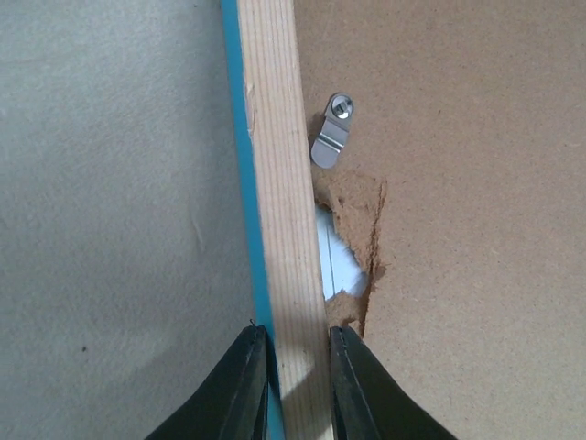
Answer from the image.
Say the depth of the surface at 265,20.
About 85 millimetres from the camera.
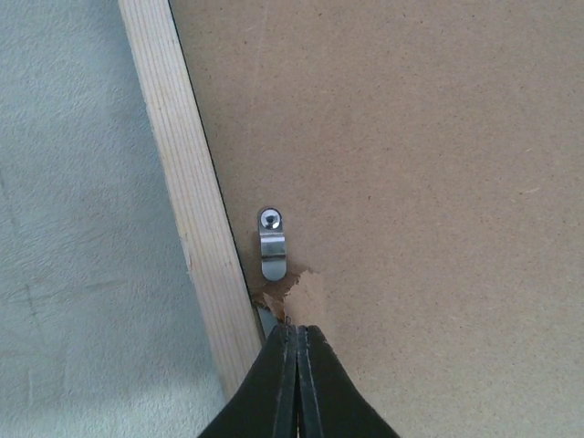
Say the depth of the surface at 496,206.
About 134 millimetres from the camera.
